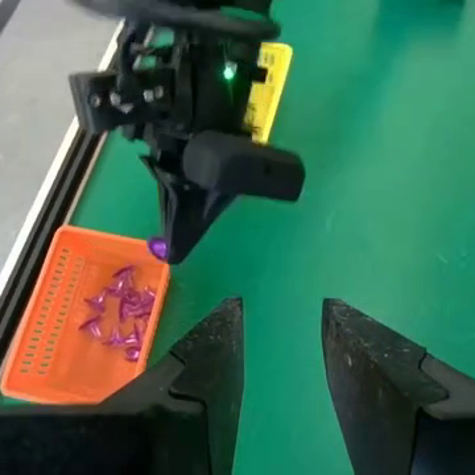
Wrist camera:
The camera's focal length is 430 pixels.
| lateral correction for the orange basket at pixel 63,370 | Left |
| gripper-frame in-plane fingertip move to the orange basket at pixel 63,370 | Left 18.4 centimeters, down 19.8 centimeters |
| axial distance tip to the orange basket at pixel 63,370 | 24.3 centimeters |
